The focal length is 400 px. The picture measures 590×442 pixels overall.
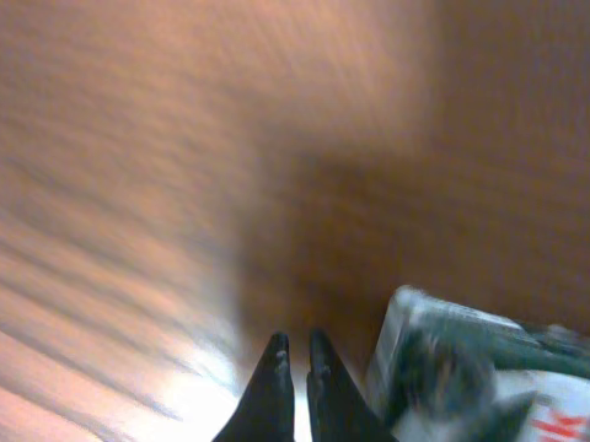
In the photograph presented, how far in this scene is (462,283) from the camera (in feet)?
0.323

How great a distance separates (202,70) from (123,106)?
0.024 meters

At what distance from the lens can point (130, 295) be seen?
0.110m

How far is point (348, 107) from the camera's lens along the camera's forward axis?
0.100 m

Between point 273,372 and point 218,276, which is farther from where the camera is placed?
point 218,276

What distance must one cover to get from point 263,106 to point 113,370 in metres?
0.084

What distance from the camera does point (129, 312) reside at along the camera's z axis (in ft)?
0.362

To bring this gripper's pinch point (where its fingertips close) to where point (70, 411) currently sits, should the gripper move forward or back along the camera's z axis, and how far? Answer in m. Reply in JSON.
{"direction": "forward", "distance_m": 0.019}

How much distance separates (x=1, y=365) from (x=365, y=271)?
11.1cm

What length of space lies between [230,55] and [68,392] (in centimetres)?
10.6

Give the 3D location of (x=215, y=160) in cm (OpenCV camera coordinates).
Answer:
(-2.1, -1.6, 10.5)

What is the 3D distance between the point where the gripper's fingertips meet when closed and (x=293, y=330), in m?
0.011

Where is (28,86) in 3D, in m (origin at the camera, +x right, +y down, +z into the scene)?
(-0.076, -0.038, 0.111)

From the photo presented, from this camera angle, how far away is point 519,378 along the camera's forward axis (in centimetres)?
9.6

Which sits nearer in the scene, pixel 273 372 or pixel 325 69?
pixel 273 372

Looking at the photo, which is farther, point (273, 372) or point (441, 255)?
point (441, 255)

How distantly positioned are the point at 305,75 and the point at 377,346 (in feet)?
0.234

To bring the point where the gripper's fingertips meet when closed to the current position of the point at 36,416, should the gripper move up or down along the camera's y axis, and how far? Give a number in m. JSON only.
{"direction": "down", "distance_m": 0.024}

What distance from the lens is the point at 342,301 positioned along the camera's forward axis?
102mm

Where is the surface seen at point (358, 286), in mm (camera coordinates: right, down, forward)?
(16, 17, 102)

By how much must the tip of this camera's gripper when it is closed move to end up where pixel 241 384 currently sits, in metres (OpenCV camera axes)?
(-0.012, 0.010, 0.012)

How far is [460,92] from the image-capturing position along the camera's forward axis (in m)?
0.096

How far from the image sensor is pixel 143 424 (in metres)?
0.111

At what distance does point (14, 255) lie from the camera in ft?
0.375

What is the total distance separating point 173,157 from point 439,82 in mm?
70
